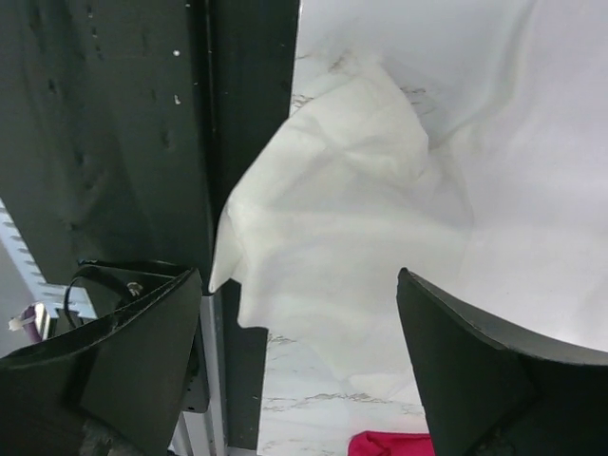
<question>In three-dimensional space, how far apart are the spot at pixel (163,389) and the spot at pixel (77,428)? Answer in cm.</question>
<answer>4.2 centimetres</answer>
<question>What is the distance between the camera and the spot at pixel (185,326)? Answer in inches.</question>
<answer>5.1 inches</answer>
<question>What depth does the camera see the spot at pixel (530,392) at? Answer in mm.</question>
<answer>63 millimetres</answer>
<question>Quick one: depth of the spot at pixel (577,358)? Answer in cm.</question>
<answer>6.5 centimetres</answer>
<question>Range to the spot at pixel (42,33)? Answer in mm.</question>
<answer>140 millimetres</answer>
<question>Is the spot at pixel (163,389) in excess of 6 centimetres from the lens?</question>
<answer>Yep</answer>
